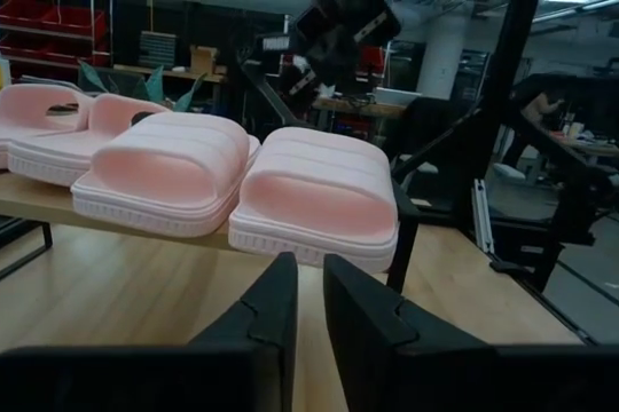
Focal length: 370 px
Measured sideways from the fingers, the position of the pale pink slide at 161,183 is 83 mm to the left.
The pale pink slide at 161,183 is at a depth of 231 mm.
